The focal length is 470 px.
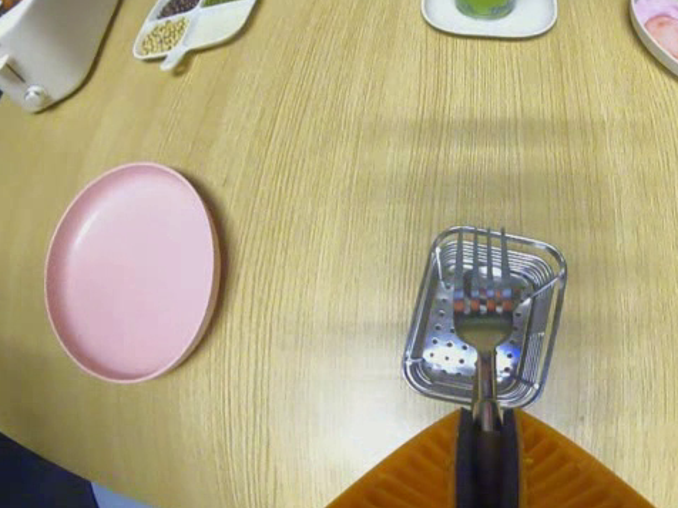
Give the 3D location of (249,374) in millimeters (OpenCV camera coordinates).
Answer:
(-73, 104, 345)

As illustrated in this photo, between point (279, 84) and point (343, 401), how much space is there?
0.32m

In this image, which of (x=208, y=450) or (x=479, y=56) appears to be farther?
(x=479, y=56)

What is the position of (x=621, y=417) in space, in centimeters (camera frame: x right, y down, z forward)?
(18.4, 13.6, 26.1)

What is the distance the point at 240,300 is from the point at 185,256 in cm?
6.5

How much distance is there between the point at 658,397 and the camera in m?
0.26

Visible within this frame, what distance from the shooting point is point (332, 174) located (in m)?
0.38

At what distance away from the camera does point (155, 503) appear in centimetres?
34.1

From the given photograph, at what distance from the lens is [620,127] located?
0.33 meters

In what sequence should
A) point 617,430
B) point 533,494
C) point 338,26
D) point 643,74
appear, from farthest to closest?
point 338,26, point 643,74, point 617,430, point 533,494

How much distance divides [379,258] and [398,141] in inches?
4.46

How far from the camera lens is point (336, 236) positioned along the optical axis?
0.36 metres

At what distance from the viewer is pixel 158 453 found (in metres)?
0.35

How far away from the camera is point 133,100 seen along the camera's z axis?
1.532 ft

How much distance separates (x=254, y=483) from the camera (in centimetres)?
32.1

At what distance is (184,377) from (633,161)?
41.9cm

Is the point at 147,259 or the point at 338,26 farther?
the point at 338,26
